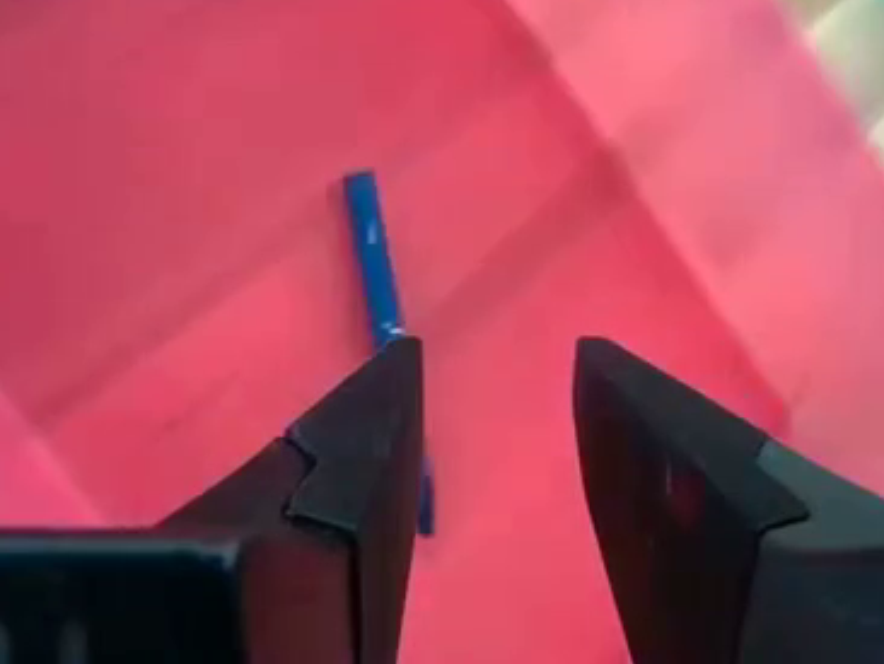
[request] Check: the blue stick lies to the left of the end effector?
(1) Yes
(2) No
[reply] 1
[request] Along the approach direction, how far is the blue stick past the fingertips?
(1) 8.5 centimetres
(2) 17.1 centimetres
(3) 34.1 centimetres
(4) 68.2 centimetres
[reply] 1
